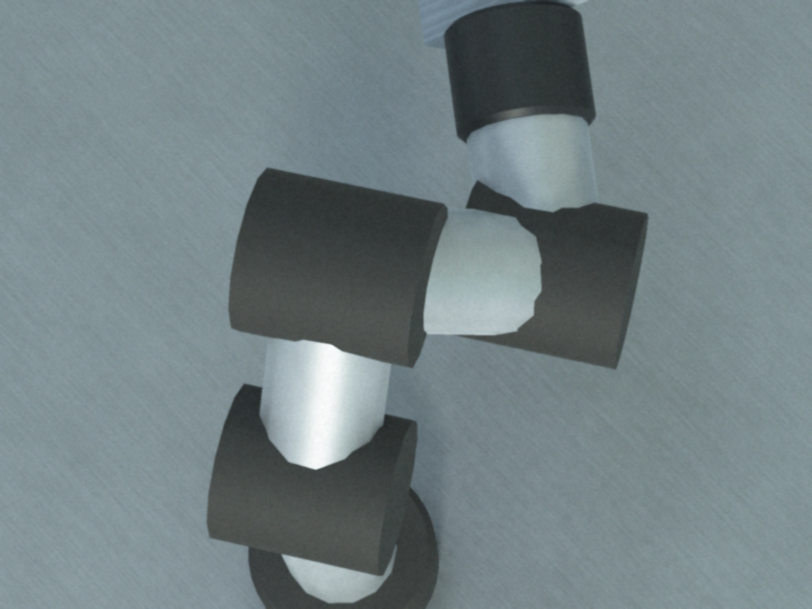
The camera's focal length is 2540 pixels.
**Between point <622, 285> and point <329, 154>, what's the distance (meters)?**
0.32 m

**In the actual world, point <556, 306> is how far from point <326, 571> (meters)?**
0.19 m

**which of point <556, 306> and point <96, 341> does the camera see from farther away**
point <96, 341>

**Point <96, 341> and point <639, 75>: distance (meters)?**
0.34 m

**Estimate depth: point <639, 75>. Report lengths in meters.**
1.44 m

**When you look at this picture and think about how far things are from the camera, which would you say is nearer, point <329, 154> or point <370, 448>?**
point <370, 448>

**Range to point <622, 285> (meters)?**
1.16 m

**Estimate the distance from the camera to point <326, 571>. Report lengths in meters.**
1.25 m

